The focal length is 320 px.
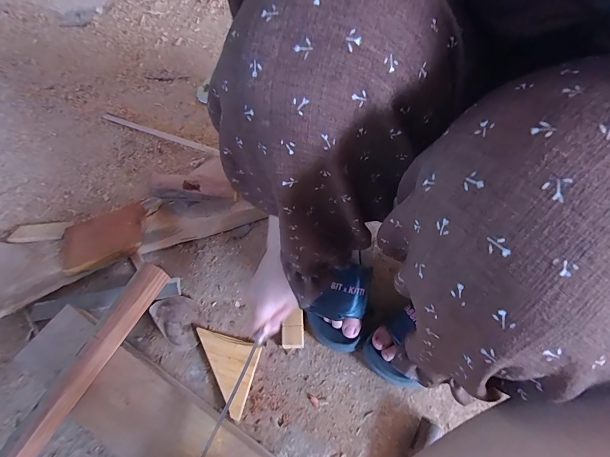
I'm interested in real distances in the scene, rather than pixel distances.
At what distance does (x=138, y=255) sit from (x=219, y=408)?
12.60 inches

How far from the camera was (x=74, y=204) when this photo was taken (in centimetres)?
70.5

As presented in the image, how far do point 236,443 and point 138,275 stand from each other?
275 mm

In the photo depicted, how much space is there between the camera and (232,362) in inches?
20.06

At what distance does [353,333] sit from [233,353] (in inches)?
7.66

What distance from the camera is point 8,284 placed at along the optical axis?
57.6cm

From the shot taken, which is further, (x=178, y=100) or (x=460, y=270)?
(x=178, y=100)

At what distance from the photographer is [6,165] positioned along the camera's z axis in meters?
0.76

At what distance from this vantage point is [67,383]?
41.9 centimetres

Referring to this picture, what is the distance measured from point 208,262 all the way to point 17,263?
34.8 centimetres

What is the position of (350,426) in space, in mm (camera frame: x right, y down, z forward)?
(67, 290, 468)

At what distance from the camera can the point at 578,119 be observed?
0.311ft

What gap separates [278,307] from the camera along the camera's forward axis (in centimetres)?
40.7

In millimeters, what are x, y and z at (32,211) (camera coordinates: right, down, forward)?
(-587, -36, 691)

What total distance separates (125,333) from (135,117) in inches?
23.73

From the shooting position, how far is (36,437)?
39.7 cm

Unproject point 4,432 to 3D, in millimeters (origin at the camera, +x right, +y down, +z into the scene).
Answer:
(-464, 315, 495)

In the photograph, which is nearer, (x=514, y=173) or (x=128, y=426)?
(x=514, y=173)

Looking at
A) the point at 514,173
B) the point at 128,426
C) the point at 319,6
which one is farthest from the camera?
the point at 128,426

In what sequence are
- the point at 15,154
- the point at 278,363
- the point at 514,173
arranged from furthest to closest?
the point at 15,154 > the point at 278,363 > the point at 514,173

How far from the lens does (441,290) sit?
0.12 metres
